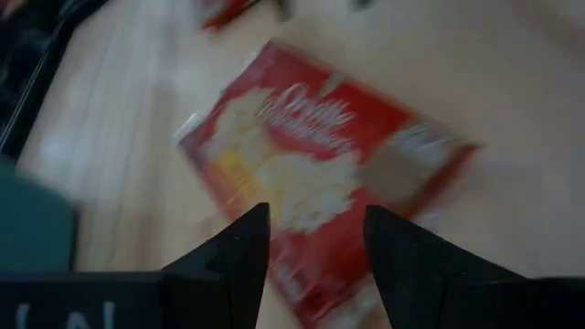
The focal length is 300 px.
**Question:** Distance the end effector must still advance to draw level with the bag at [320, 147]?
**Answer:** 4.3 cm

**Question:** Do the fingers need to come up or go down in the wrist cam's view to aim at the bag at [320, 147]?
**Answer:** Up

